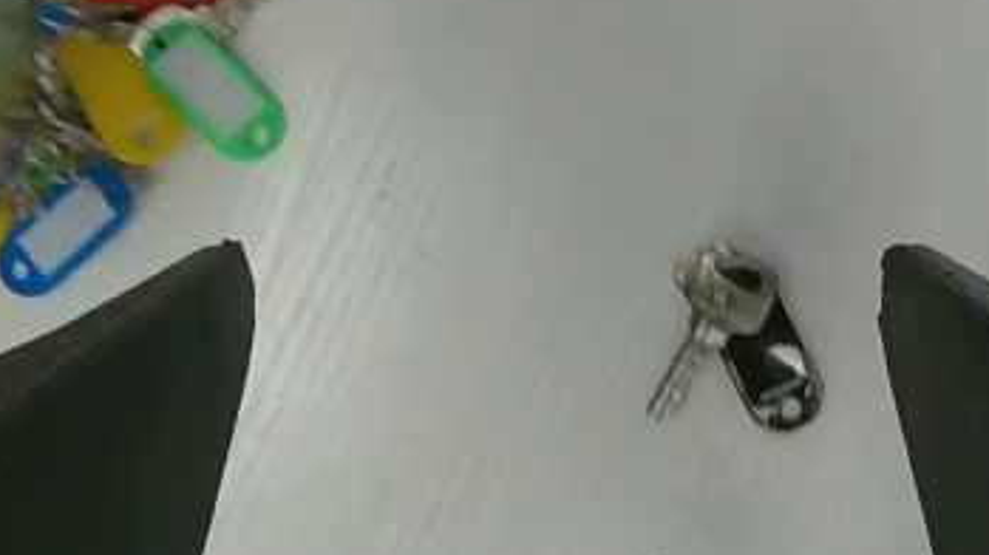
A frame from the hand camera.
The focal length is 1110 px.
Question: Scanning the photo from its right edge to its left, does the centre come after or before the yellow segment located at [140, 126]?
Answer: before

Question: In a Cartesian frame with y pointing up over the image, would subtracting the y of the yellow segment from the y of the small silver key located at [732, 293] give a positive or negative number?
Answer: negative

Question: To grab the yellow segment from the side while staying clear of the small silver key located at [732, 293], approach from its right or left side, camera's view?
Answer: left

Question: To keep a napkin apart from the small silver key located at [732, 293], which side of the photo, left or right, should it be placed on?
Answer: left

